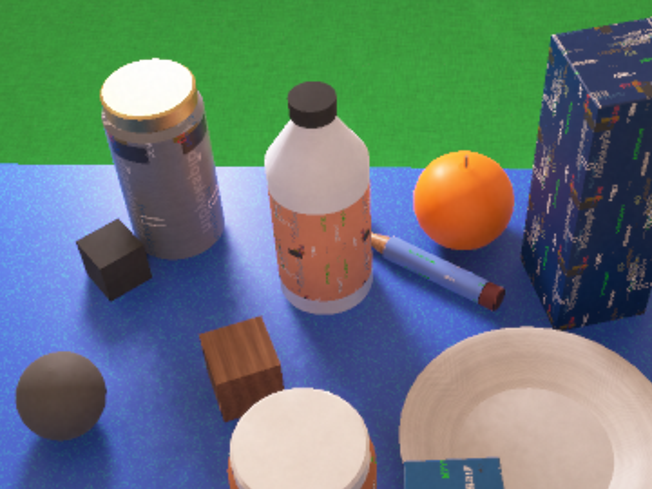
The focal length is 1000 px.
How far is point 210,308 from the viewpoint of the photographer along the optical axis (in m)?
0.719

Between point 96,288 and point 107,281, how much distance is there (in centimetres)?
2.8

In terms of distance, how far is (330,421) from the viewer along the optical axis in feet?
1.763

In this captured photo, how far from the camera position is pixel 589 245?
62.7 cm

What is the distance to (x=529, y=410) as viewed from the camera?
64.2cm

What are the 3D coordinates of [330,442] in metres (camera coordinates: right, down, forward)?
(0.002, 0.105, 0.528)

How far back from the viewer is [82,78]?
239.0cm

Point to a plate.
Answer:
[546,430]

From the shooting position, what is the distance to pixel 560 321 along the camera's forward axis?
67.9 cm

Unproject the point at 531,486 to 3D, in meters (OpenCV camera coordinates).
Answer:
(0.125, 0.147, 0.605)

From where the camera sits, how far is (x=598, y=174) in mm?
581

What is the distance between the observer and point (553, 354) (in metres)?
0.658

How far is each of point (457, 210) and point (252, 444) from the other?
9.85 inches
